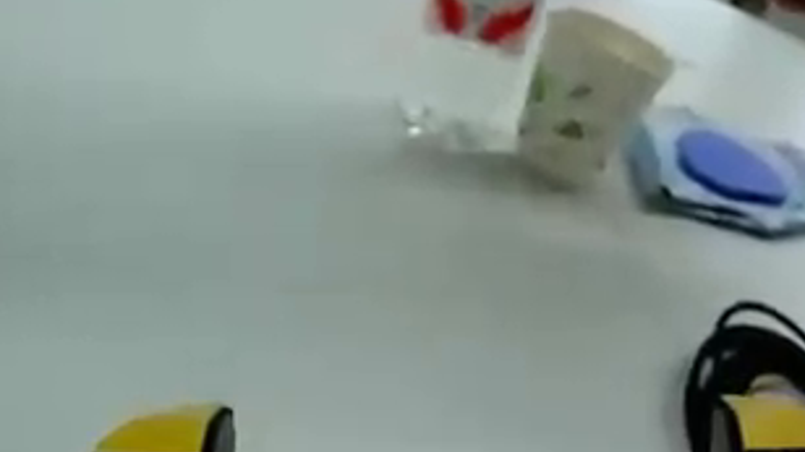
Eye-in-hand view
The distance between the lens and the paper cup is 25cm.
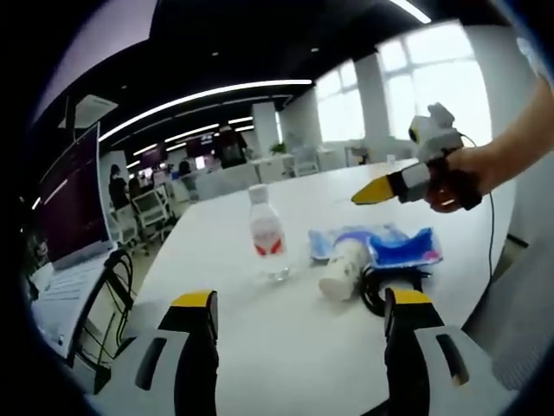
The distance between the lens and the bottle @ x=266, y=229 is 29cm.
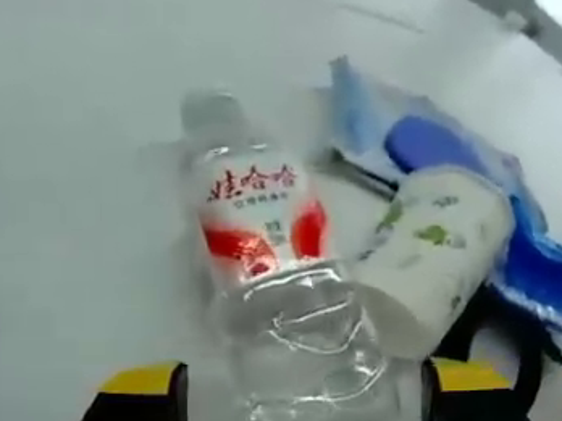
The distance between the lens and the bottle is 12cm.
